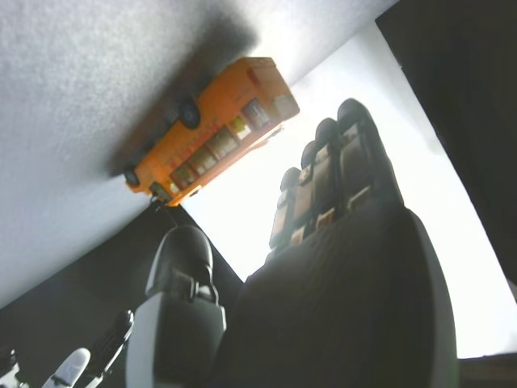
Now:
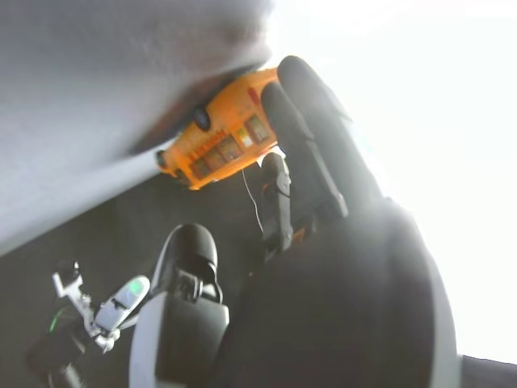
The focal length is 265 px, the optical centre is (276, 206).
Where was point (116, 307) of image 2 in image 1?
[56, 384]
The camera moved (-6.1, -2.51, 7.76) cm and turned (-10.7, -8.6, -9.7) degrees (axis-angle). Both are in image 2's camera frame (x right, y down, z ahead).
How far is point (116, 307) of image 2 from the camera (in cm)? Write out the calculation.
In image 1: (56, 384)
Lens distortion: too large to triangulate
Estimated depth ≈ 46.0 cm
